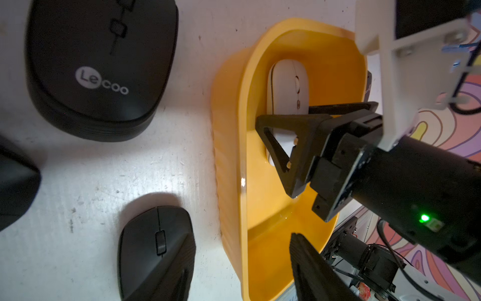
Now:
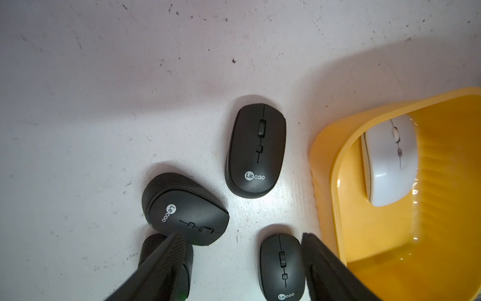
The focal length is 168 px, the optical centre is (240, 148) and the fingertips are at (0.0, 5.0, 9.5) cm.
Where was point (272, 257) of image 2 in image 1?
[143, 244]
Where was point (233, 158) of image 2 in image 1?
[40, 23]
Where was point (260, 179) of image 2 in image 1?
[117, 92]
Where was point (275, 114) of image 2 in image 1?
out of view
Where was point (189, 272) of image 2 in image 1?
out of view
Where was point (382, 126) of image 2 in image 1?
[286, 68]
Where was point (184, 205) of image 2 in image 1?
out of view
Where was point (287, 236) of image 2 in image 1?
[173, 208]
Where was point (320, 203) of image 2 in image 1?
[219, 156]
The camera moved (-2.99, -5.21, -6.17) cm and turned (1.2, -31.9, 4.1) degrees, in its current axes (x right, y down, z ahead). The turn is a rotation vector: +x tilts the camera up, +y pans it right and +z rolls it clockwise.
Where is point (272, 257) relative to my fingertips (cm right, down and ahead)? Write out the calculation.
Same point in image 1: (143, 244)
Lens distortion: small
Corrected for the turn = (143, 244) rotated by (-1.2, 31.9, -4.1) degrees = (251, 239)
Parallax in x = 251 - 272 = -21 px
Pixels from centre = 251 - 240 = 11 px
Depth = (focal length * move right - pixels from centre * move ahead) / parallax = (168 * (-2.99) - 11 * (-6.17)) / (-21) = (-502.32 - (-67.87)) / (-21) = -434.45 / (-21) = 20.7 cm
Right of the camera ~ 3.9 cm
Down from the camera ~ 12.7 cm
From the fingertips = (right, down, depth) - fingertips = (3.9, 12.7, 20.7) - (0.0, 5.0, 9.5) = (3.9, 7.7, 11.2) cm
Would closing now pinch that exact spot? no
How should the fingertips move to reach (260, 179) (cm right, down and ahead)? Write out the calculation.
Same point in image 1: (117, 92)
Lens distortion: small
Corrected for the turn = (117, 92) rotated by (-1.2, 31.9, -4.1) degrees = (225, 111)
Parallax in y = 111 - 179 = -68 px
Pixels from centre = 111 - 148 = -37 px
Depth = (focal length * move down - pixels from centre * move ahead) / parallax = (168 * (-5.21) - (-37) * (-6.17)) / (-68) = (-875.28 - 228.29) / (-68) = -1103.57 / (-68) = 16.2 cm
Right of the camera ~ 1.9 cm
Down from the camera ~ 2.8 cm
From the fingertips = (right, down, depth) - fingertips = (1.9, 2.8, 16.2) - (0.0, 5.0, 9.5) = (1.9, -2.2, 6.7) cm
Would closing now pinch that exact spot? no
